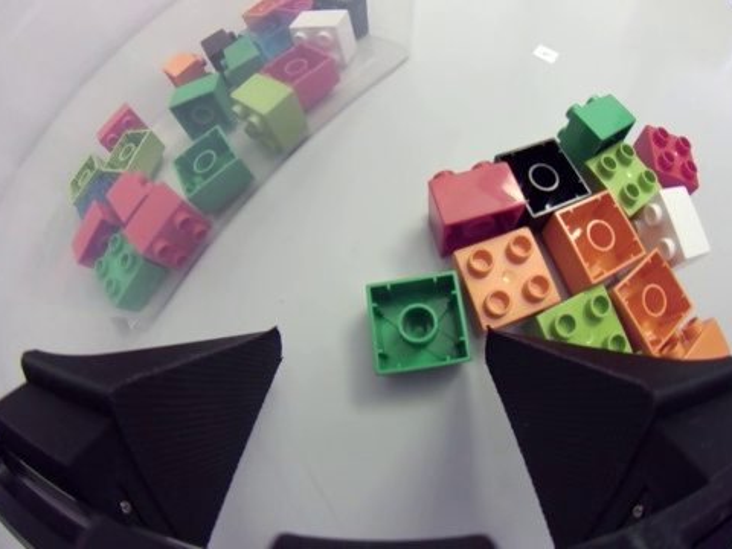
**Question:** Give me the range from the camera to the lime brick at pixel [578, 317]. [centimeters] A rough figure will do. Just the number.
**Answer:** 11

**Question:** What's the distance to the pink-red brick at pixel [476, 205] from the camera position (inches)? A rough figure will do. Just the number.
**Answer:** 4

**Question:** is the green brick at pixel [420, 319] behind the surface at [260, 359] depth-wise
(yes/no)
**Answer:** Yes

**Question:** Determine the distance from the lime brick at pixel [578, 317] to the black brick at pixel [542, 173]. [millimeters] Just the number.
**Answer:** 61

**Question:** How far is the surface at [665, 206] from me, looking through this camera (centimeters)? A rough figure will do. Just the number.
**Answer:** 10

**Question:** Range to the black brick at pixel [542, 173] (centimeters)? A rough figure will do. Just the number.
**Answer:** 12

